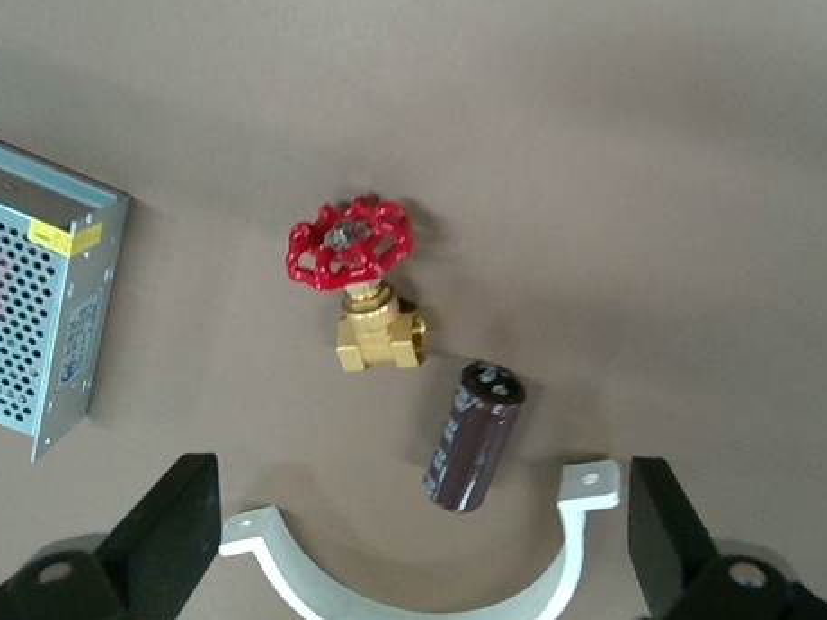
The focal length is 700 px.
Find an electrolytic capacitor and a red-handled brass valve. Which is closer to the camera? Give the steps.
Electrolytic capacitor: pixel (471, 437), depth ≈ 29.4 cm
Red-handled brass valve: pixel (360, 281), depth ≈ 25.8 cm
Compare the depths: 25.8 < 29.4
Closer: red-handled brass valve
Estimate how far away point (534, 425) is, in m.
0.321
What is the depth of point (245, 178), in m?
0.302
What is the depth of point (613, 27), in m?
0.261
